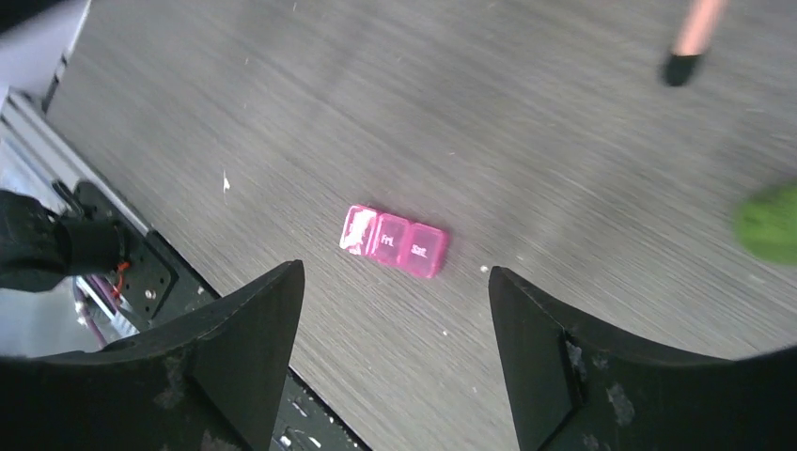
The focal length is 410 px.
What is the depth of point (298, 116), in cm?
38.7
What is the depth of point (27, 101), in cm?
55.5
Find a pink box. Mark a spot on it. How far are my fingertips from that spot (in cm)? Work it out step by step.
Where the fingertips would meet: pixel (392, 272), depth ≈ 14.9 cm
Pink box: pixel (427, 240), depth ≈ 31.5 cm
Forward = object depth − fingertip depth = 31.5 − 14.9 = 16.6 cm
Right of the fingertips ≈ 2.3 cm
Down from the fingertips ≈ -0.7 cm
Distance = √(forward² + right² + down²) = √(16.6² + 2.3² + (-0.7)²) = 16.8 cm
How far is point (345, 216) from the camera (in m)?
0.37
